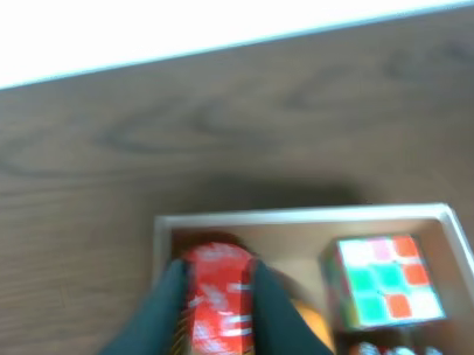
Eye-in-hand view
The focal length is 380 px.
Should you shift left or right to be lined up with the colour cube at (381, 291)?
Right, I think.
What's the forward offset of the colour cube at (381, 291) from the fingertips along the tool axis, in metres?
0.115 m in the pointing direction.
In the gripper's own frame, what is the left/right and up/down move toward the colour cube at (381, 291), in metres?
You'd move 0.114 m right and 0.128 m down.
